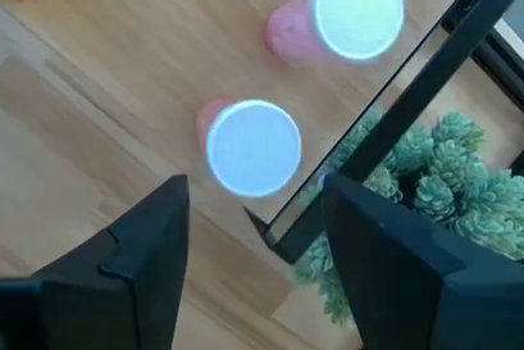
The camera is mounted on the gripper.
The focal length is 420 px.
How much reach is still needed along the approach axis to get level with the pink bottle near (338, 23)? About 20mm along the axis.
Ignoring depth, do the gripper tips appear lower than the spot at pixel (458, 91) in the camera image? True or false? True.
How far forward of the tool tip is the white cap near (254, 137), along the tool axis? About 8mm along the axis.
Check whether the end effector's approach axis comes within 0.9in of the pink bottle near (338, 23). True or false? False
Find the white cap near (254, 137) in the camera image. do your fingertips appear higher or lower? In the camera image, the fingertips appear lower than the white cap near (254, 137).
